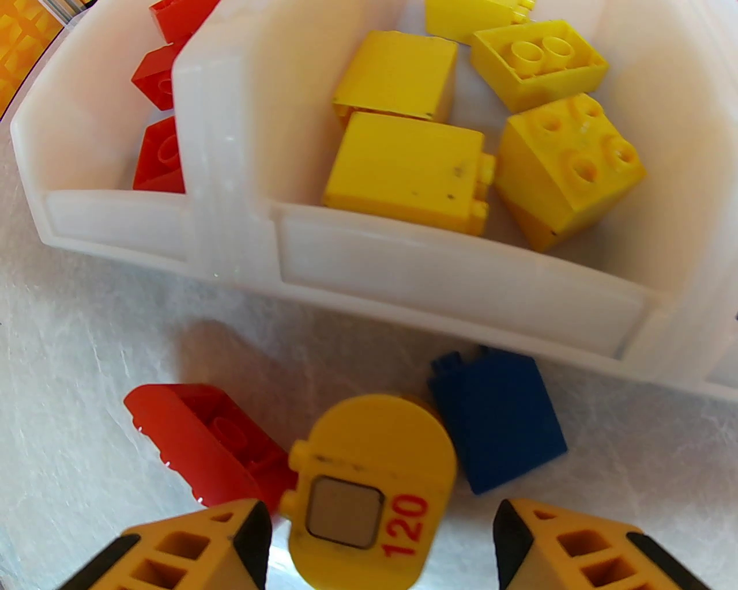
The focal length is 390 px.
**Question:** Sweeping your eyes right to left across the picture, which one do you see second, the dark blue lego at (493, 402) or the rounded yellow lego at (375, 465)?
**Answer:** The rounded yellow lego

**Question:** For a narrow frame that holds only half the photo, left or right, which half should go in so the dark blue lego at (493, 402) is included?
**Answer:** Right

